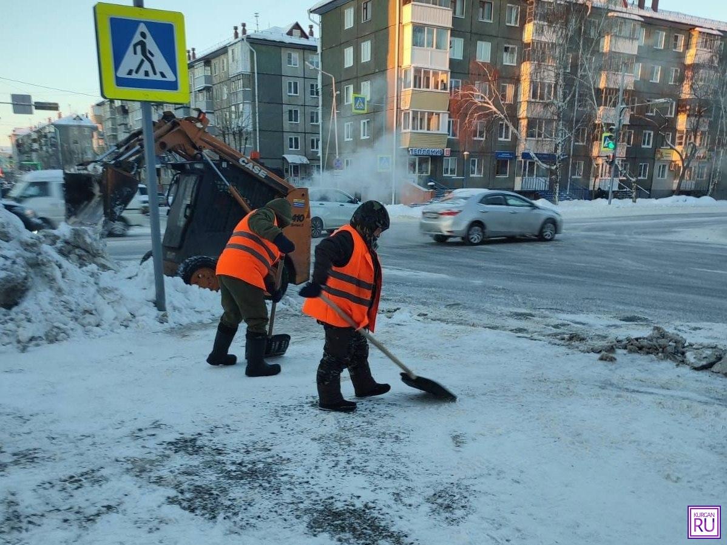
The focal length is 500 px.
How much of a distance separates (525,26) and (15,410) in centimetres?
4118

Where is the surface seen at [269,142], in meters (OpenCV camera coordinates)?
(-9.11, -12.56, 48.47)

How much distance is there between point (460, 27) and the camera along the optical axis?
115 feet

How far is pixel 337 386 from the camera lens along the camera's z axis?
3.56m

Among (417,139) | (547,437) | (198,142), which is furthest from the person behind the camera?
(417,139)

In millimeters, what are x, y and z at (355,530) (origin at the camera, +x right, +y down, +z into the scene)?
(-38, 1181, 2303)

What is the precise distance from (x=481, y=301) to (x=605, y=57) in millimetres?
37284

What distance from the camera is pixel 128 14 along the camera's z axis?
4.96 m

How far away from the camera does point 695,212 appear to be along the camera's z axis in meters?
31.0

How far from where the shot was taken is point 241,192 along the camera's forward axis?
7.21 metres

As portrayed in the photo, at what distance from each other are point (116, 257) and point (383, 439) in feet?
33.4

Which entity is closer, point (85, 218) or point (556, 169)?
point (85, 218)

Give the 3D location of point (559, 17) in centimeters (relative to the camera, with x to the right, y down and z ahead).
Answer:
(1307, -1700, 3353)

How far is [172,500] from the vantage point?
2.48m

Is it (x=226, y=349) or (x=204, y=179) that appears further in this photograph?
(x=204, y=179)

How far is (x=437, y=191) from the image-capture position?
3347 centimetres

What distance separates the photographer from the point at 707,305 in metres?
7.28

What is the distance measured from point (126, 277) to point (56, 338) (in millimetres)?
1557

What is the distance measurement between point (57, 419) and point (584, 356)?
4.37 meters

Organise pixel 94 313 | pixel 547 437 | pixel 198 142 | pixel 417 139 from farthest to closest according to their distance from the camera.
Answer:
pixel 417 139 → pixel 198 142 → pixel 94 313 → pixel 547 437

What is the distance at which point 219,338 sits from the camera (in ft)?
14.5

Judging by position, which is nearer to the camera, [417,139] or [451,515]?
[451,515]

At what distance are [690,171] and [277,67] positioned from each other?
40.2 m
